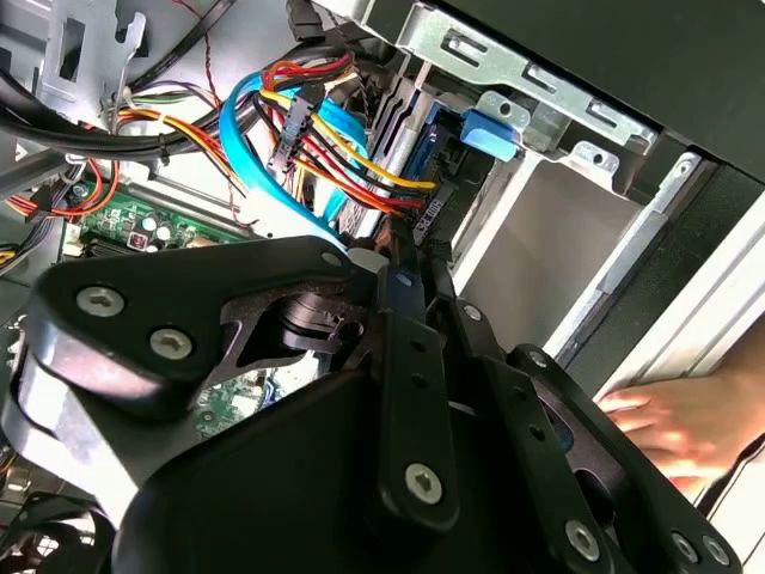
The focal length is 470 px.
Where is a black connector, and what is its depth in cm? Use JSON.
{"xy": [304, 18], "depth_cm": 21.0}
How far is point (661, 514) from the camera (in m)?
0.083
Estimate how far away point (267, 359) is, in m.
0.110
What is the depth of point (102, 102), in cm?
22.5
